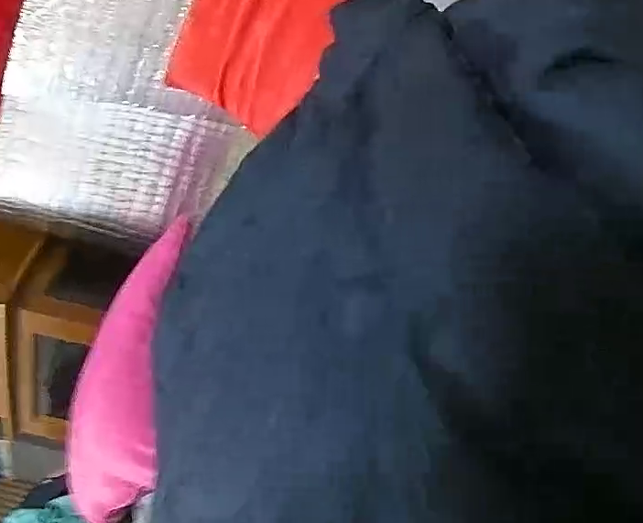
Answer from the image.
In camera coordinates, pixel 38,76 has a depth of 97.4 cm.
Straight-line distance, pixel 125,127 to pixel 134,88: 8.6 cm.
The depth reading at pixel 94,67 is 98.9 cm.
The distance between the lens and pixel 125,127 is 107.1 cm.
